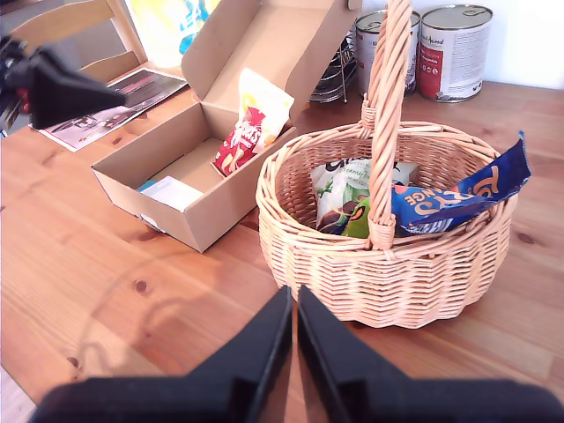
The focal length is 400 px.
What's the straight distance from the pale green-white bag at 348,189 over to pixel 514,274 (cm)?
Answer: About 18.2cm apart.
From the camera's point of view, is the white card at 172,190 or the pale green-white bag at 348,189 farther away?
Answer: That would be the white card.
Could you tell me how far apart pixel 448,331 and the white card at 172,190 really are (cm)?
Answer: Close to 40.8cm.
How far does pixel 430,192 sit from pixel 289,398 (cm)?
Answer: Around 20.5cm.
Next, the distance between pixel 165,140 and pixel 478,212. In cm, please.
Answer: I'd say 47.7cm.
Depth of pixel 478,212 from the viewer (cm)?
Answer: 27.7cm from the camera.
